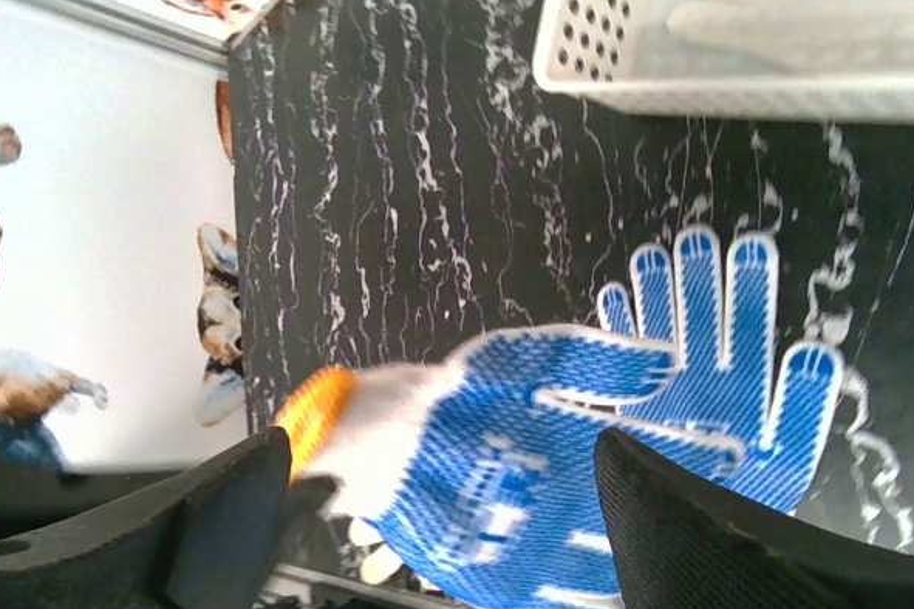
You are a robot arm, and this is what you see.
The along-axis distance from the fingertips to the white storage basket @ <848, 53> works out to 24.1 centimeters.
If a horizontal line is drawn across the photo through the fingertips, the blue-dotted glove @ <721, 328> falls above it.
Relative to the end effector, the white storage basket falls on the right.
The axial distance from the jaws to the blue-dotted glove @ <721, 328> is 17.3 centimeters.
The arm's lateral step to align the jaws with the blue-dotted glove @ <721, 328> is 16.6 centimeters to the right.
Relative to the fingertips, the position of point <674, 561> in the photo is lower.
